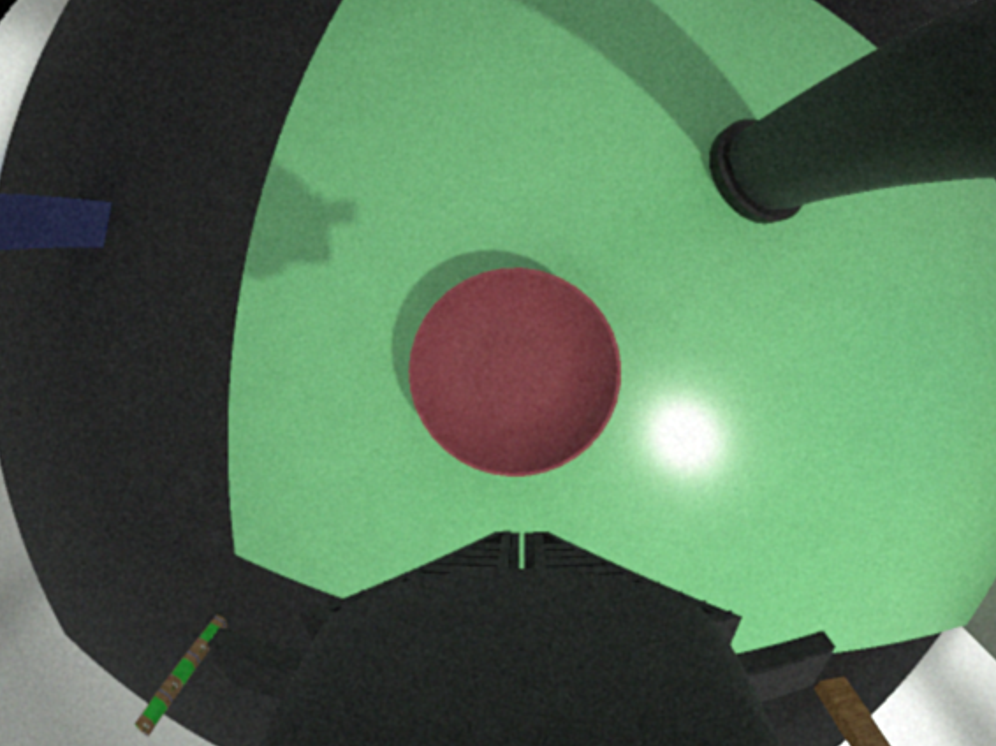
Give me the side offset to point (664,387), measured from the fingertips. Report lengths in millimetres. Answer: 112 millimetres to the right
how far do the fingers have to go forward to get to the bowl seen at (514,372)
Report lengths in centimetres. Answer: Roughly 20.4 centimetres
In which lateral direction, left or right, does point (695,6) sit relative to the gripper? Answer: Right
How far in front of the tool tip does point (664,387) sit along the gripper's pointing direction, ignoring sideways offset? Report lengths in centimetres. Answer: Roughly 20.9 centimetres
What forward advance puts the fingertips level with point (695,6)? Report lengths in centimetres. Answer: Roughly 21.2 centimetres
